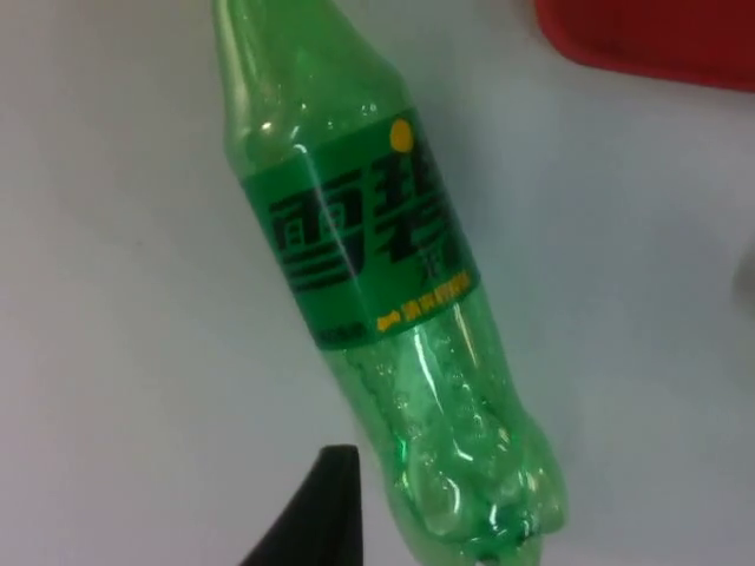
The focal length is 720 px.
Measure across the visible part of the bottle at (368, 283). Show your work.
Real size ≈ 5.8 cm
Opposite edges: (300, 311), (467, 245)
Size in the image = sqrt((467 - 300)^2 + (311 - 245)^2) = 180 px
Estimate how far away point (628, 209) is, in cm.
28.7
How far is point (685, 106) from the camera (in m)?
0.28
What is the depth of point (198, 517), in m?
0.28
